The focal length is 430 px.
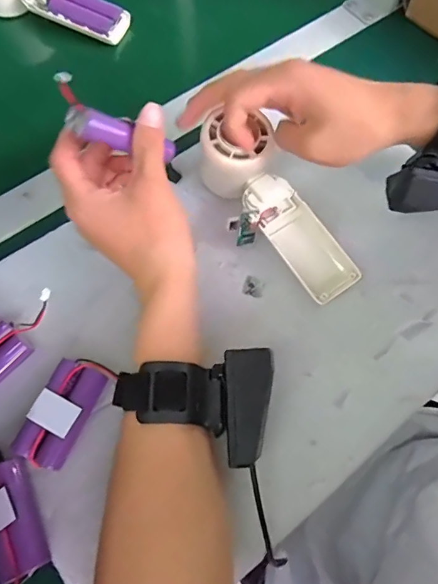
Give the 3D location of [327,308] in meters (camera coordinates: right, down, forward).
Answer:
(0.084, 0.013, 0.331)

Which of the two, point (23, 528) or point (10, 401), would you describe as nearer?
point (23, 528)

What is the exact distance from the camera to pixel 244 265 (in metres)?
0.347

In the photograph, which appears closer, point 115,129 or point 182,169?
point 115,129

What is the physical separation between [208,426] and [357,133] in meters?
0.206

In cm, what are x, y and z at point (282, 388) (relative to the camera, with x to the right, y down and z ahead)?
(4.5, 6.8, 30.7)

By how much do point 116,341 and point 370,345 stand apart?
18.7cm

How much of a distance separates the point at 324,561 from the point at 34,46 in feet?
1.911

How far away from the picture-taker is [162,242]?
0.277 meters

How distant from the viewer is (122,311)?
1.085 ft

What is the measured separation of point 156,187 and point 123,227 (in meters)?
0.033

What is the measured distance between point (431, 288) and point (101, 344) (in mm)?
254

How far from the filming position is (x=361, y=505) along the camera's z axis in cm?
39.1

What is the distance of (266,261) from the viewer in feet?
1.142

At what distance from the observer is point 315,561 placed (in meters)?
0.369

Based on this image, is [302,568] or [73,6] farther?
[73,6]

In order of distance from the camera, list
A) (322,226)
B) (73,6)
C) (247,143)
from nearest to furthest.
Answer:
(247,143) < (322,226) < (73,6)

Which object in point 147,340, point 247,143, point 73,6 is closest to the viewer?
point 147,340

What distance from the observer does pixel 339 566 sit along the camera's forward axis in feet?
1.158

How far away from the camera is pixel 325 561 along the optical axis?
1.190 feet

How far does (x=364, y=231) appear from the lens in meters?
0.349

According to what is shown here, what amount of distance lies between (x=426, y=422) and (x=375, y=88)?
0.324 m

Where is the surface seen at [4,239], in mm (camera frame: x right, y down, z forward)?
(-175, -43, 358)
